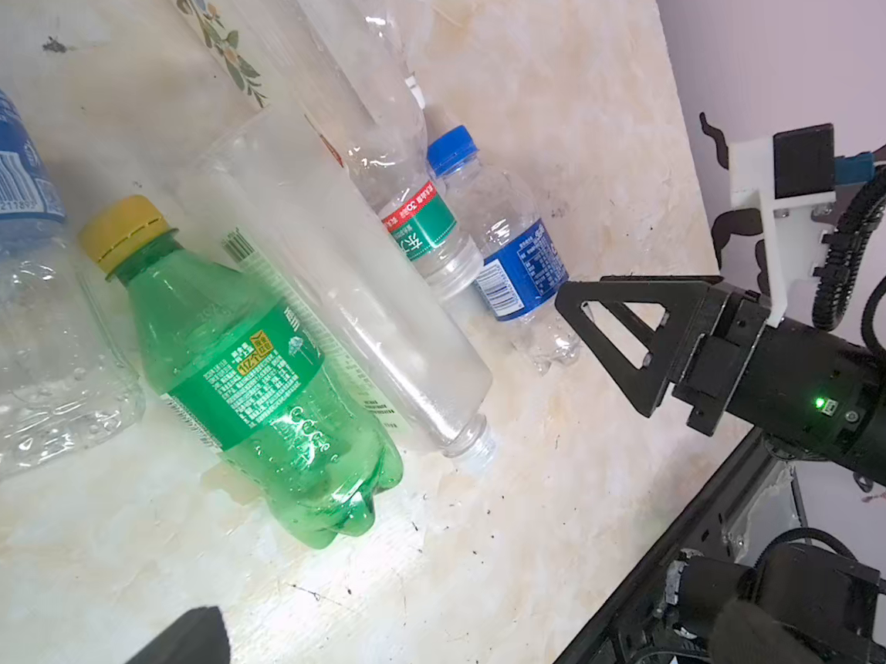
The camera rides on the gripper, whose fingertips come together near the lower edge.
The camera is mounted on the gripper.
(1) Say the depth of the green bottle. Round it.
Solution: It's 20 cm away.
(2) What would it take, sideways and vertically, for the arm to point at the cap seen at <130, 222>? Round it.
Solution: 13 cm left and 4 cm up, then it's aligned.
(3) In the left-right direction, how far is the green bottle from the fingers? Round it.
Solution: 9 cm left or so.
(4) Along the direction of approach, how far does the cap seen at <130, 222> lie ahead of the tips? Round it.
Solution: About 14 cm, forward only.
